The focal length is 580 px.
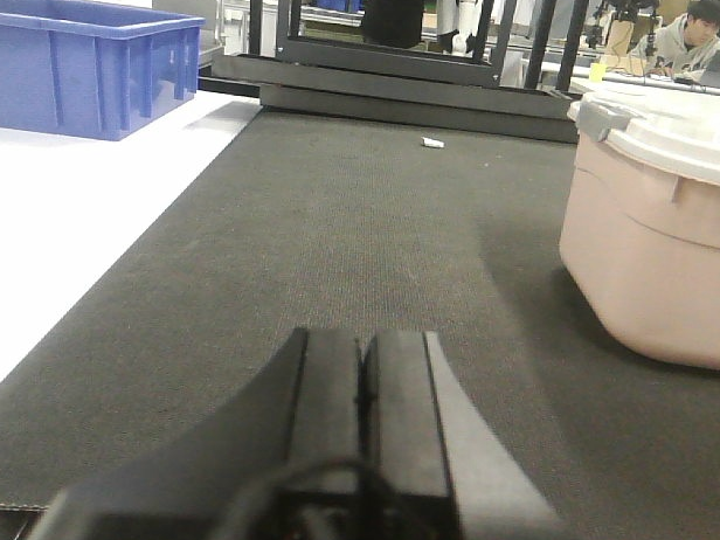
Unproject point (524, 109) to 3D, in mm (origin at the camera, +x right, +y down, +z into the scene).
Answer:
(293, -288, 1043)

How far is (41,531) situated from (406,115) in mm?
1037

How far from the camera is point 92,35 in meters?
0.739

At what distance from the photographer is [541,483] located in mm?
285

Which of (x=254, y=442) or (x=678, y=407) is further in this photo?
(x=678, y=407)

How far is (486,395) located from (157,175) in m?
0.486

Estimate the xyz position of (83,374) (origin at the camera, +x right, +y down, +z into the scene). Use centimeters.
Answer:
(-15.0, 5.7, 31.9)

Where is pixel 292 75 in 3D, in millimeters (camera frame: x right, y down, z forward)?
(-118, -339, 1003)

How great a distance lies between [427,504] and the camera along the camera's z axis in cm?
7.0

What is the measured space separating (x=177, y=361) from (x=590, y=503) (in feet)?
0.741

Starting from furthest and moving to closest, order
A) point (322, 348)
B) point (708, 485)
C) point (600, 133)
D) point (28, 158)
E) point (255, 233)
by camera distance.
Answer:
point (28, 158), point (255, 233), point (600, 133), point (708, 485), point (322, 348)

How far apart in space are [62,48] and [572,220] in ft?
2.192

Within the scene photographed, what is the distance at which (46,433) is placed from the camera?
0.914 ft

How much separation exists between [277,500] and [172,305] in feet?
1.141

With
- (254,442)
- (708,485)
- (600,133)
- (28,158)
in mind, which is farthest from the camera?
(28,158)

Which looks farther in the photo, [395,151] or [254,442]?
[395,151]

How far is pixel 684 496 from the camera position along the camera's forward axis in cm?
28.9

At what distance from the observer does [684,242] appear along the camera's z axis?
346 mm

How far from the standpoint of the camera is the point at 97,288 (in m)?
0.417

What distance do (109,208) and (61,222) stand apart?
48 millimetres

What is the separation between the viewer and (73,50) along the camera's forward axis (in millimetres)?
749

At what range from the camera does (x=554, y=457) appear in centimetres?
30.1

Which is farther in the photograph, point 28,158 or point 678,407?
point 28,158
